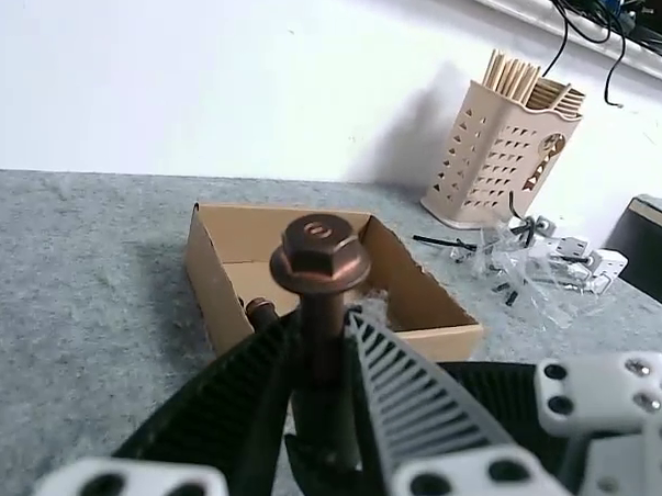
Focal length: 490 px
The camera's distance to the bolt at (320, 258) comes out to 10 cm.
Ranking the point at (451, 239) and the point at (208, 74) by depth, the farther comes out as the point at (451, 239).
Relative to the camera, the point at (632, 295) sits at a depth of 57 cm.
Along the camera's viewing axis, the point at (60, 112) is 40 cm out.
Of the point at (124, 390) and the point at (131, 36), nearest the camera position is the point at (124, 390).
Seen from the camera, the point at (268, 404) lies at a depth of 10 cm.
